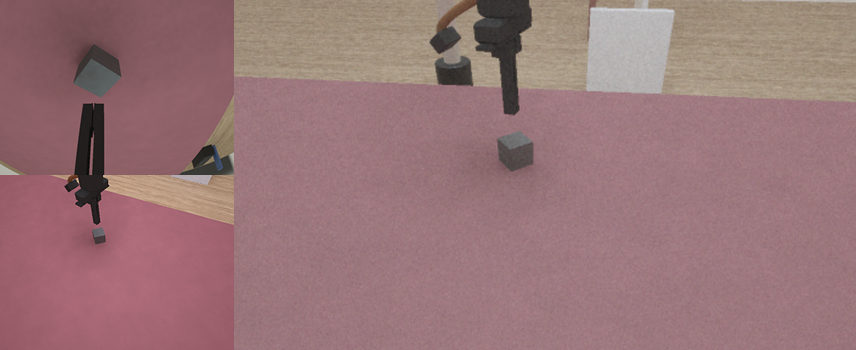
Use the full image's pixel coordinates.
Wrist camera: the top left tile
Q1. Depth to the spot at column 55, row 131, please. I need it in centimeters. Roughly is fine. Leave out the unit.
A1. 32

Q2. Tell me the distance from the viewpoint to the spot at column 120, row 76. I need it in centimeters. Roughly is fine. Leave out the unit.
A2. 17

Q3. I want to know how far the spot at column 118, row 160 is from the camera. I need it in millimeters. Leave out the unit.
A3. 460

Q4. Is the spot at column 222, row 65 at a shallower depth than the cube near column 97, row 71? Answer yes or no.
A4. no

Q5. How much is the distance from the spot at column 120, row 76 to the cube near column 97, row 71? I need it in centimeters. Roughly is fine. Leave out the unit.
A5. 3

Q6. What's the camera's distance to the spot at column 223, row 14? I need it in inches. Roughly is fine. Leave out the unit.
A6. 6

